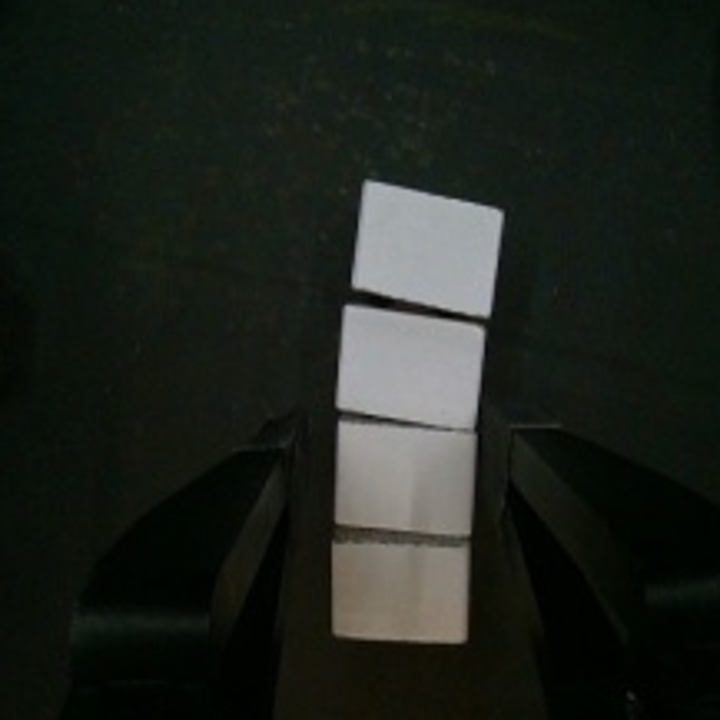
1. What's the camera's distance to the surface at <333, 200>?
0.186 m
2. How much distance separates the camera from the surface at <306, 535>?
0.194 m
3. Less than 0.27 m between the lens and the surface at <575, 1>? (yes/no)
yes
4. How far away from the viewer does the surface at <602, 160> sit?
0.171 m
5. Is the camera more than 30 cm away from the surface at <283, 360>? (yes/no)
no
